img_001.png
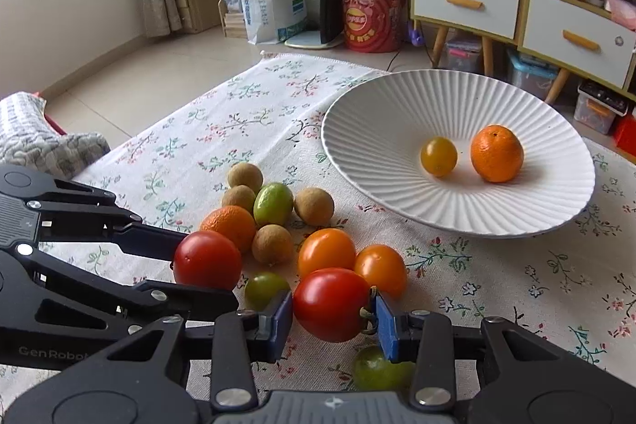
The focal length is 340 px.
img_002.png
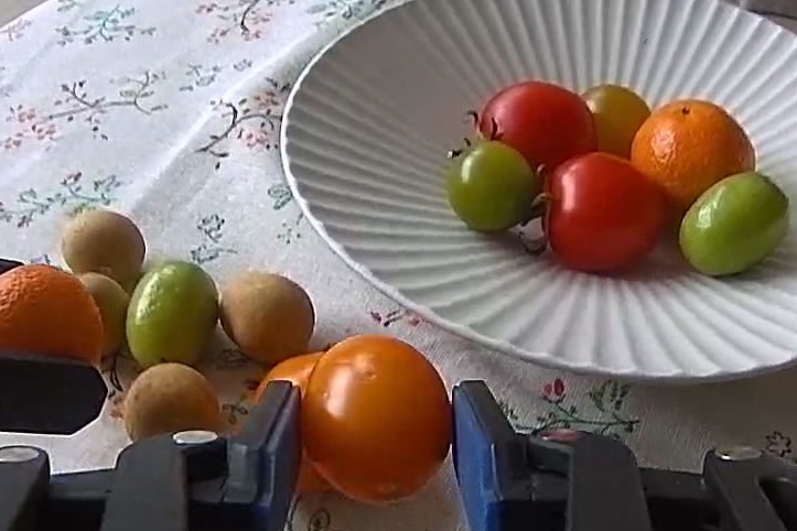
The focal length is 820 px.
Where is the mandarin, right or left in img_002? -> right
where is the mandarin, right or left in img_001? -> right
